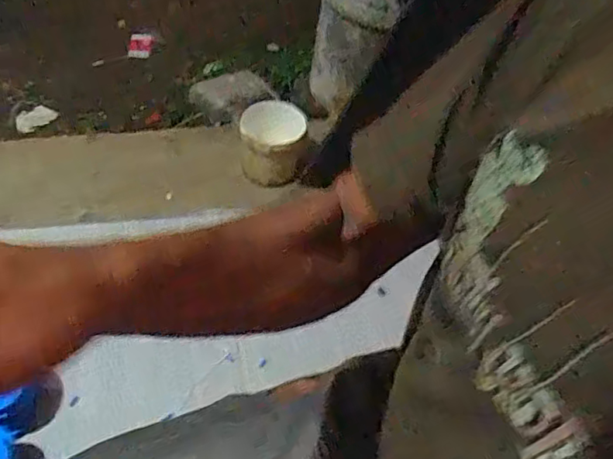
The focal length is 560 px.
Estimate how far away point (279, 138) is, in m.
1.049
